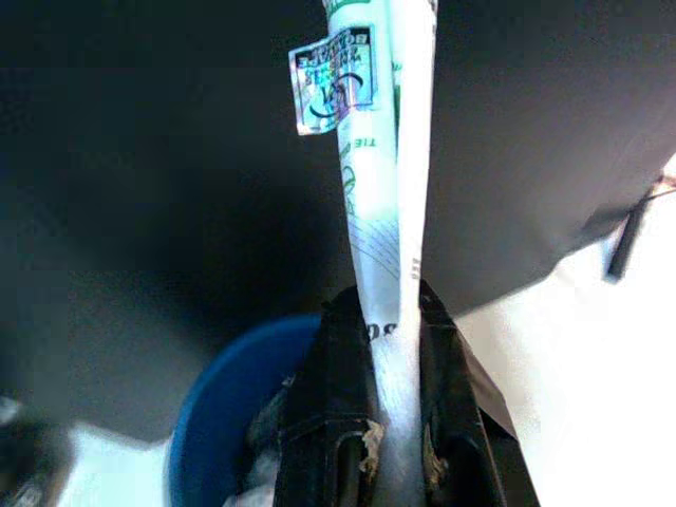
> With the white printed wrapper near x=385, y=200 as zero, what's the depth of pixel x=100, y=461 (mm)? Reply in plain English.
From the camera, pixel x=100, y=461 is more distant than the white printed wrapper near x=385, y=200 by 575mm.
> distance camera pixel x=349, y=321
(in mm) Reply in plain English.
In this image, the depth of pixel x=349, y=321 is roughly 80mm.
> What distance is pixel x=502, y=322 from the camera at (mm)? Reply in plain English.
Along the camera's viewing axis, pixel x=502, y=322 is 736mm out.
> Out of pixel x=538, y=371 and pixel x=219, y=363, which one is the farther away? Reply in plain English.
Ranking pixel x=538, y=371 and pixel x=219, y=363 by depth, the farther comes out as pixel x=538, y=371.
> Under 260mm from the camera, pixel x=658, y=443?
No.
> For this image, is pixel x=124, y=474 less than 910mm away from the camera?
Yes.
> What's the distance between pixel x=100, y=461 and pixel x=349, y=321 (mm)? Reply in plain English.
The estimated distance from pixel x=349, y=321 to pixel x=100, y=461 is 740mm.
